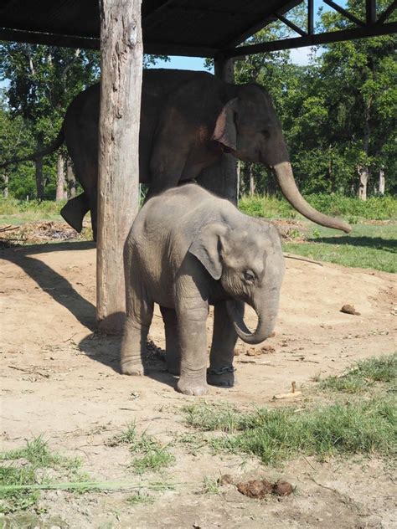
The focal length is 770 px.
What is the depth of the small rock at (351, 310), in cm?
1003.1
